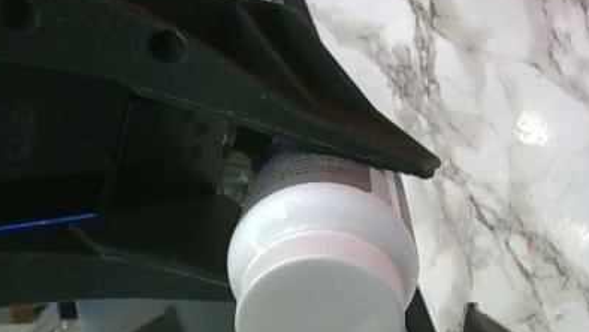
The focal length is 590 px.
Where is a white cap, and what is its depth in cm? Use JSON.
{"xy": [319, 320], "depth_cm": 13.3}
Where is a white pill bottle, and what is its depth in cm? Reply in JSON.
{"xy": [322, 253], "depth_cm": 12.7}
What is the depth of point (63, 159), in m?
0.170
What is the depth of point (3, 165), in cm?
15.7
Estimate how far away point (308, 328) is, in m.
0.134
